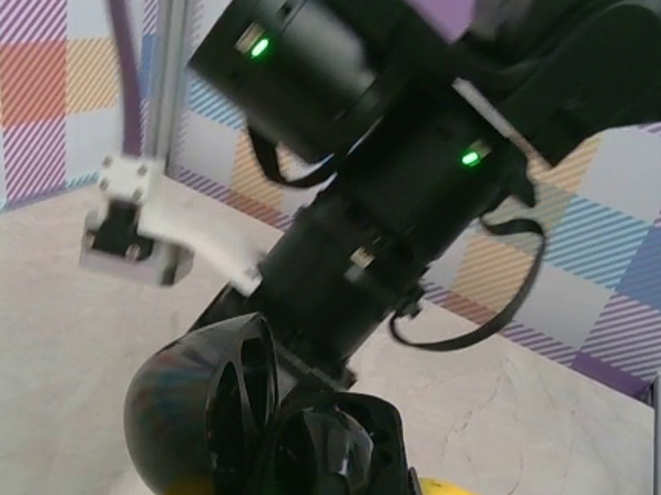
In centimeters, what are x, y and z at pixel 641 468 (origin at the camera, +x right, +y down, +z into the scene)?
(29.0, 20.6, 54.6)

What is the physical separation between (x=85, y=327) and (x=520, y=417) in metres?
0.414

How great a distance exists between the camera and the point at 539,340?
755 mm

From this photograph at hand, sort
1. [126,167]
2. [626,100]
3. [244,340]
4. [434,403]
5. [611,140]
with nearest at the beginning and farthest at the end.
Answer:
1. [244,340]
2. [626,100]
3. [126,167]
4. [434,403]
5. [611,140]

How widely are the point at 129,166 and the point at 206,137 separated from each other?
0.678 metres

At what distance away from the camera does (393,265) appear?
234mm

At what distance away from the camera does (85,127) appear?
0.771 metres

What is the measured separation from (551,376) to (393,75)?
52.3cm

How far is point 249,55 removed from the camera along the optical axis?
0.203 metres

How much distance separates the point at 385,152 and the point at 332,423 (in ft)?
0.548

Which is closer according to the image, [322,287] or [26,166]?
[322,287]

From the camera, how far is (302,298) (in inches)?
9.22

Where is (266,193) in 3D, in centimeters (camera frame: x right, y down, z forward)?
(-9.2, -7.6, 87.0)

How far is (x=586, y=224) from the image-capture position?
69.0 centimetres

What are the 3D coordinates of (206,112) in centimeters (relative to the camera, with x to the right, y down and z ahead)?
(-17.7, -19.1, 87.1)

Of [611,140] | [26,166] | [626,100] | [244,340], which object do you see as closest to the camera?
[244,340]

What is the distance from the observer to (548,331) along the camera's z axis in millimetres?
746

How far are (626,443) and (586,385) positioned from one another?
84mm

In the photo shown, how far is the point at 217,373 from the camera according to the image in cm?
7.1

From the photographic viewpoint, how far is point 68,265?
0.603 meters

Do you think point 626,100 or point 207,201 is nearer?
point 626,100

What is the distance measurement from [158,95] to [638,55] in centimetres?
76.2

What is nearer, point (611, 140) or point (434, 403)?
point (434, 403)
